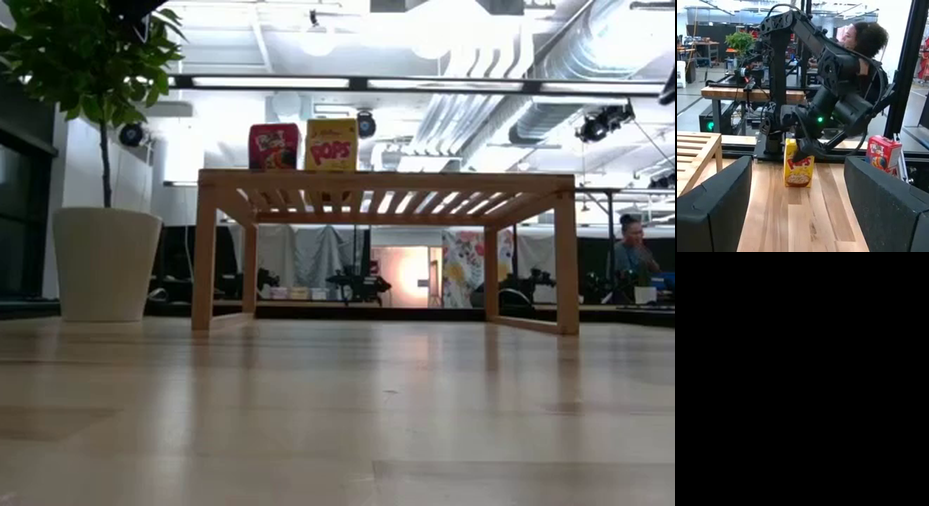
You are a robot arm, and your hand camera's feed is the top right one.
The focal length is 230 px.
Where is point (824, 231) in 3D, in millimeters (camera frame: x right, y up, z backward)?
(42, -216, -465)

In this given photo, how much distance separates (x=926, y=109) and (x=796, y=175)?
362.8 cm

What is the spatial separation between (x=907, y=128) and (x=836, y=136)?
319.5cm

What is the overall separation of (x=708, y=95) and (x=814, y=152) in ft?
4.458

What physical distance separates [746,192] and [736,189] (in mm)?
16

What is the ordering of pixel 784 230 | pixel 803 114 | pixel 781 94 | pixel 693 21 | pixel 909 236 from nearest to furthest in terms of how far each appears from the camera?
pixel 909 236, pixel 784 230, pixel 803 114, pixel 781 94, pixel 693 21

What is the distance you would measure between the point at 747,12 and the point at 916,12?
15.539ft

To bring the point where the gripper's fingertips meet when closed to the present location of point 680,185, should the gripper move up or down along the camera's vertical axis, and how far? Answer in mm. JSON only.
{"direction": "down", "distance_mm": 62}

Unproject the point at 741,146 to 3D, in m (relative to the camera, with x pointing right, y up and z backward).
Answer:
(-0.211, -0.068, -0.760)

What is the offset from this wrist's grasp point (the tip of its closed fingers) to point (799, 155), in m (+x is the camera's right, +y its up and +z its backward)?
(-0.010, -0.054, -0.453)

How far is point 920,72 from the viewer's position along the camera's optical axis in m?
4.762

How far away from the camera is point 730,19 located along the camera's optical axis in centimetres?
466.7

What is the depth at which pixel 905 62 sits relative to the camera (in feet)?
2.168

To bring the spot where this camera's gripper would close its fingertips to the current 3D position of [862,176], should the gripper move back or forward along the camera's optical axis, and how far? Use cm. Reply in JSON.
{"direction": "back", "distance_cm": 2.0}

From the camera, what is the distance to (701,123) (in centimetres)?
207.7

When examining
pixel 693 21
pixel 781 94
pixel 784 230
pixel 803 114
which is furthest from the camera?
pixel 693 21

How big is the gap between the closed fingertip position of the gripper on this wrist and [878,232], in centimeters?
4.3

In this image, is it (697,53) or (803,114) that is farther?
(697,53)

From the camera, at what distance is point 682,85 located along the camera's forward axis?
4.848 m

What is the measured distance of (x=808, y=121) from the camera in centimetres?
52.7

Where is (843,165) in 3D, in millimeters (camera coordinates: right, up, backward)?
(125, -125, -734)

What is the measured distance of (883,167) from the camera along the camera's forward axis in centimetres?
63.1

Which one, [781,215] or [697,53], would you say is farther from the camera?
[697,53]

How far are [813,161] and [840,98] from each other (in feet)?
0.602

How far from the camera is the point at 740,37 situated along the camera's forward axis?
1904mm

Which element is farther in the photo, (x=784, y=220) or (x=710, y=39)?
(x=710, y=39)

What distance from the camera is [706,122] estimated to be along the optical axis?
6.765 feet
